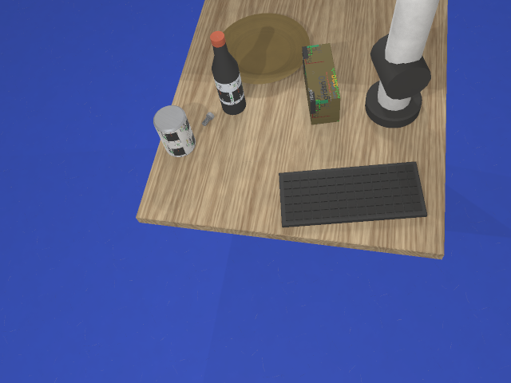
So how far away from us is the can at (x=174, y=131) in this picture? 1.1 m
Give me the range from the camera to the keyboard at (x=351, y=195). 1.1 m
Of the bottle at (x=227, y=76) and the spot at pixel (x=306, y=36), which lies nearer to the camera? the bottle at (x=227, y=76)
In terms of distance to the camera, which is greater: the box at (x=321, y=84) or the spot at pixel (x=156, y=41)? the spot at pixel (x=156, y=41)
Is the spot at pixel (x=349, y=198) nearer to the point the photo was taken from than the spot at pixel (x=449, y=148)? yep
